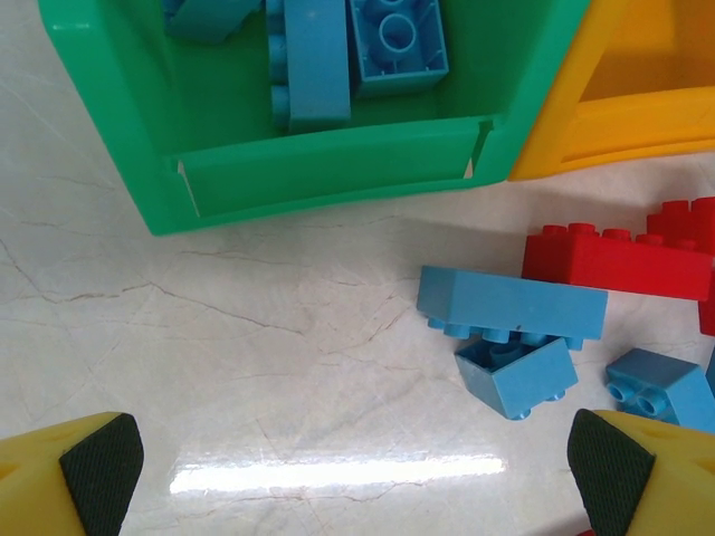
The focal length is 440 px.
Of the two objects the blue brick at (465,304) and the long blue lego at (306,28), the closer one to the fingertips is the blue brick.
Of the small blue lego at (515,376) and the red lego at (572,256), the object farther from the gripper's fingertips is the red lego.
